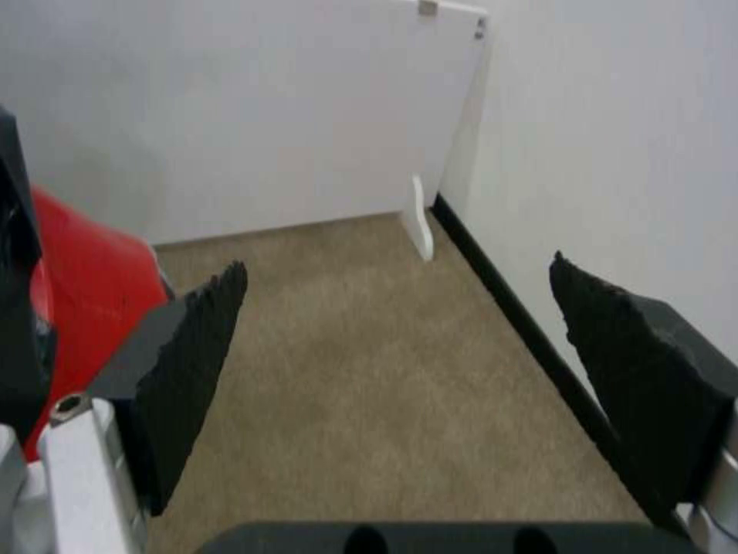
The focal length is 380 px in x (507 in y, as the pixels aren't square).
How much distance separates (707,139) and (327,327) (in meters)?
0.69

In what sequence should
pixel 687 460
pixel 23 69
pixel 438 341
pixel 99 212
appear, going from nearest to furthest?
pixel 687 460
pixel 23 69
pixel 99 212
pixel 438 341

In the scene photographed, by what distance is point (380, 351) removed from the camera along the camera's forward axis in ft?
2.66

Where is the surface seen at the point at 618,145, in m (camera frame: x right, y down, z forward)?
(0.452, -0.178, 0.677)

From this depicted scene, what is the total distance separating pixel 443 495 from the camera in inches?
26.53

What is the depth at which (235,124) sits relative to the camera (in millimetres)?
722

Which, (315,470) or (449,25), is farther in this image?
(449,25)

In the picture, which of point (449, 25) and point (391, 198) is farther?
point (391, 198)

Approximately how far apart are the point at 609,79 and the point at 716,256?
0.920ft

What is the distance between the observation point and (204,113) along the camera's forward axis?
0.69m

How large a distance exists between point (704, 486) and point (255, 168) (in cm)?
80.3

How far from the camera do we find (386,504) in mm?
644

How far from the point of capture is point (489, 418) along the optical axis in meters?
0.79

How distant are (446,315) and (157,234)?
65.4 cm

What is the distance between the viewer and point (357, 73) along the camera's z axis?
773 mm

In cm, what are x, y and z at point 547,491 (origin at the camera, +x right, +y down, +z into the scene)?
(34.5, 31.1, 72.3)

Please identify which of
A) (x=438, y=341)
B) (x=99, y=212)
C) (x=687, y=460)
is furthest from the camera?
(x=438, y=341)

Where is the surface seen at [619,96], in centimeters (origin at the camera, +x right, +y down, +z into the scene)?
(44.4, -23.9, 66.2)

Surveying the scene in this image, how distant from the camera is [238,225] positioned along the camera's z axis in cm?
84.8

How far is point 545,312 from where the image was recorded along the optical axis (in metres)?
0.87

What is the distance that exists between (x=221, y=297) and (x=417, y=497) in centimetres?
63.6

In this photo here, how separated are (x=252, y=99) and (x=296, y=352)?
0.37 meters
